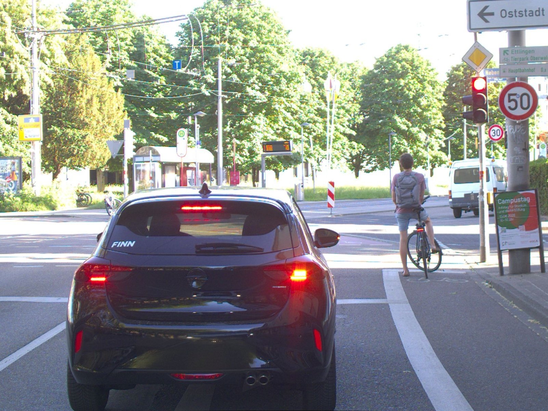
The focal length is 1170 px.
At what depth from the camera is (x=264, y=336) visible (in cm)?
690

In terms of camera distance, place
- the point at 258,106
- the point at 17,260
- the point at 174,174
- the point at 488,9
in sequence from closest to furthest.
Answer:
1. the point at 488,9
2. the point at 17,260
3. the point at 174,174
4. the point at 258,106

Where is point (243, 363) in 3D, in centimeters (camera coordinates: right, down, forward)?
(-18, 92, 690)

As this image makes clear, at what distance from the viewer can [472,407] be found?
784 centimetres

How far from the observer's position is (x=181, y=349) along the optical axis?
6.93 m

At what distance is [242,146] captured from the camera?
250 feet

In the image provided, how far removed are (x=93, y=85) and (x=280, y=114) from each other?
58.4 feet

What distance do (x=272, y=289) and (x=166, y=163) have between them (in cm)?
5235

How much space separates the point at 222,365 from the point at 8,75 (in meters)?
55.4

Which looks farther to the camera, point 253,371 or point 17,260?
point 17,260

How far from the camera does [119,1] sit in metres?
75.8

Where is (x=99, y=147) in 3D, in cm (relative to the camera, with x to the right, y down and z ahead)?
(-942, -313, 6355)

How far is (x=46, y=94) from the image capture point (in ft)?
183

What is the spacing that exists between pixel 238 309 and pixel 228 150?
68913 millimetres

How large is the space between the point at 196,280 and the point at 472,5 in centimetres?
1148

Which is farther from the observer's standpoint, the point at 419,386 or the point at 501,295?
the point at 501,295

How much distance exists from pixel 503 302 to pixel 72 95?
51302mm

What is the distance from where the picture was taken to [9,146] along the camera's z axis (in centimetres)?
6038

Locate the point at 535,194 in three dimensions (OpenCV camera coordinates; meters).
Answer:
(8.51, -0.37, 38.19)

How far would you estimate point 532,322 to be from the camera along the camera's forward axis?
12.4 m

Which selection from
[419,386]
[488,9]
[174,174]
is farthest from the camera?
[174,174]

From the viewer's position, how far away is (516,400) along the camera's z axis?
26.9ft

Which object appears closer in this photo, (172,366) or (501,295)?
(172,366)
